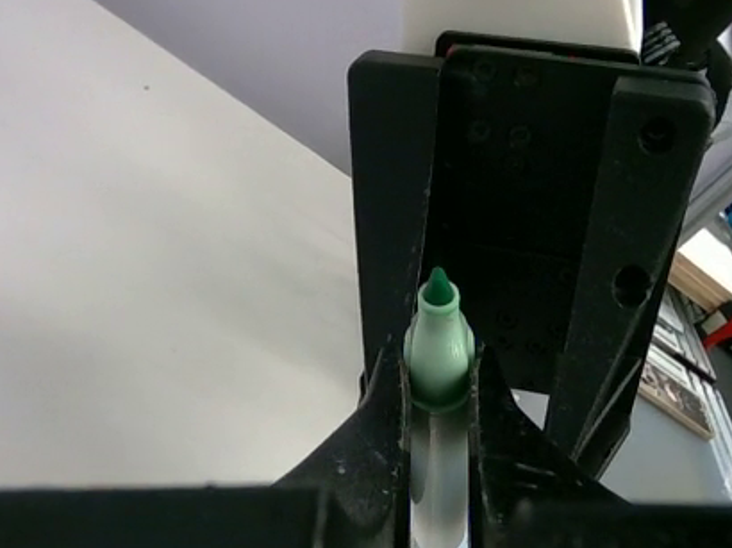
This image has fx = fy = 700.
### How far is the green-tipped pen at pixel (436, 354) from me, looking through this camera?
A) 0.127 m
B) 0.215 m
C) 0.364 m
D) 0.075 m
A)

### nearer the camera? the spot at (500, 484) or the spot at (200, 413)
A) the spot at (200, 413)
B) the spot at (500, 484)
B)

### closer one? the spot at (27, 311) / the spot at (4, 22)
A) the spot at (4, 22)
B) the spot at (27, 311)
B)

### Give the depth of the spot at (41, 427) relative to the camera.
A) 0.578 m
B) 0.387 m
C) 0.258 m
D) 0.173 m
B)

